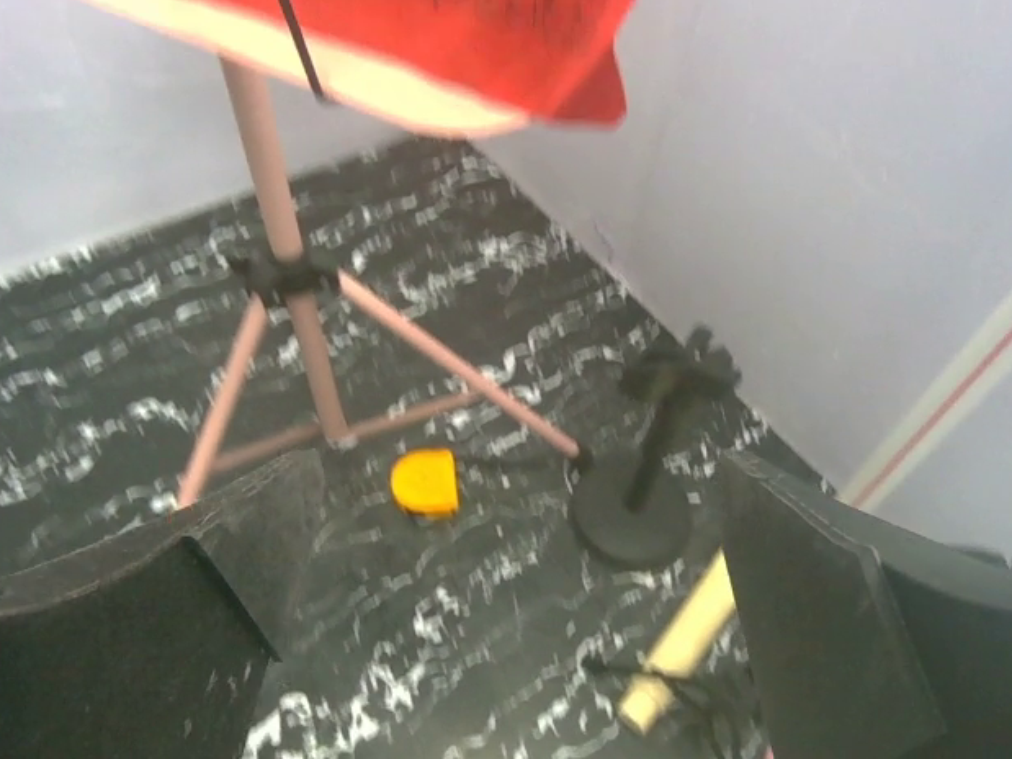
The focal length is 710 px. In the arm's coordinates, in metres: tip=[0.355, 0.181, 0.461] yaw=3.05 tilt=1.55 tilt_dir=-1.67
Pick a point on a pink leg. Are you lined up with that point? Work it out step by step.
Pink leg: pixel (388, 316)
Going straight down, the gripper lands: below the image
Error right in the image ≈ -0.067 m
Error up in the image ≈ 0.264 m
Image right, in the arm's axes = (cos(yaw), sin(yaw)) = (cos(3.05), sin(3.05)) = (-0.996, 0.091)
Image up, in the arm's axes = (-sin(yaw), cos(yaw)) = (-0.091, -0.996)
Move = error right × image right + error up × image up = -0.067 × (-0.996, 0.091) + 0.264 × (-0.091, -0.996) = (0.043, -0.269) m
New position = tip + move = (0.355, 0.181) + (0.043, -0.269) = (0.398, -0.088) m
Length of the move = √(0.043² + (-0.269)²) = 0.272 m
Lined up (within 0.02 m)? 0.272 ≥ 0.02, so no
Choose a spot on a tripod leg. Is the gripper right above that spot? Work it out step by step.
Tripod leg: pixel (252, 120)
Going straight down, the gripper lands: below the image
Error right in the image ≈ -0.129 m
Error up in the image ≈ 0.258 m
Image right, in the arm's axes = (cos(yaw), sin(yaw)) = (cos(3.05), sin(3.05)) = (-0.996, 0.091)
Image up, in the arm's axes = (-sin(yaw), cos(yaw)) = (-0.091, -0.996)
Move = error right × image right + error up × image up = -0.129 × (-0.996, 0.091) + 0.258 × (-0.091, -0.996) = (0.105, -0.269) m
New position = tip + move = (0.355, 0.181) + (0.105, -0.269) = (0.460, -0.088) m
Length of the move = √(0.105² + (-0.269)²) = 0.289 m
Lined up (within 0.02 m)? 0.289 ≥ 0.02, so no
